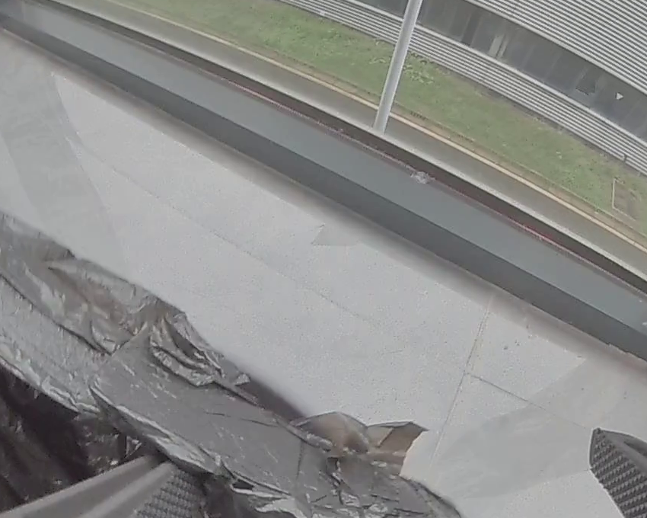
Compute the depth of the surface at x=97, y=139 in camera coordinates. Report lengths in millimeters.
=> Roughly 525 millimeters.
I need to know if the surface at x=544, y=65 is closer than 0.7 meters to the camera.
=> yes
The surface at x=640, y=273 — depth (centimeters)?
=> I'd estimate 41.6 centimeters.
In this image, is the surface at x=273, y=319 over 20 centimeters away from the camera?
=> yes
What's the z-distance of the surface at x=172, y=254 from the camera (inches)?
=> 17.2 inches, roughly.
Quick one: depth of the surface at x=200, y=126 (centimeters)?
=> Its depth is about 54.6 centimeters.
